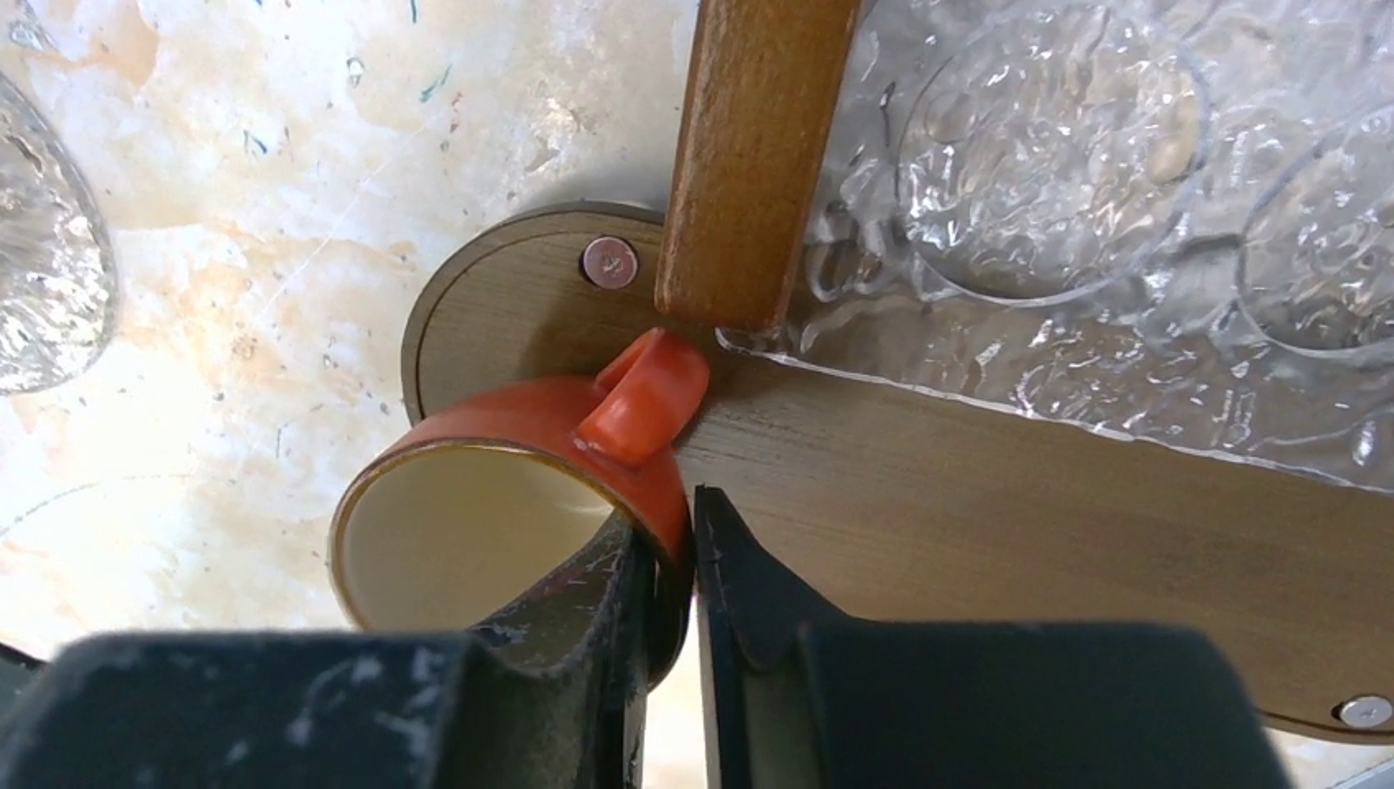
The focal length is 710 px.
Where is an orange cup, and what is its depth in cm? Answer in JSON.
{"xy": [485, 497], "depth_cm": 13.5}
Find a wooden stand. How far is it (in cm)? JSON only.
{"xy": [950, 510], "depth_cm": 17.6}
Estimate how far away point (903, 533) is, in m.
0.182
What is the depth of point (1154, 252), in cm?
10.0
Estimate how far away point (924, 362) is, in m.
0.113
